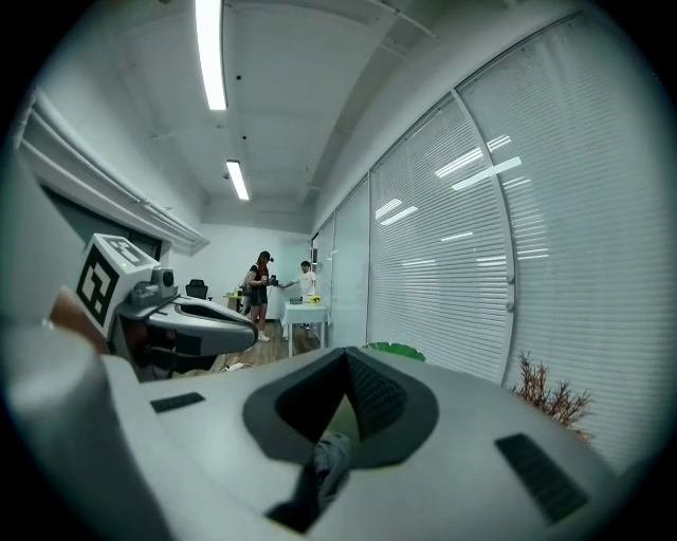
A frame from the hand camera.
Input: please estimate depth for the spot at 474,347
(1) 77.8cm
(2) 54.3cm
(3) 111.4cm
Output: (2)
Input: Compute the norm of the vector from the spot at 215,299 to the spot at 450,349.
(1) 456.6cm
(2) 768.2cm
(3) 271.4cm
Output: (1)
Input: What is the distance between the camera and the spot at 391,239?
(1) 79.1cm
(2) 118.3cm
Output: (2)
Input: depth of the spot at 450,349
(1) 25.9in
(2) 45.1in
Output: (1)
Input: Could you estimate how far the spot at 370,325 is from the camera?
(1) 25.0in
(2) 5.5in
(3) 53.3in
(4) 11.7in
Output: (3)
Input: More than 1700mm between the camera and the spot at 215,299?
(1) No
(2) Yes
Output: (2)
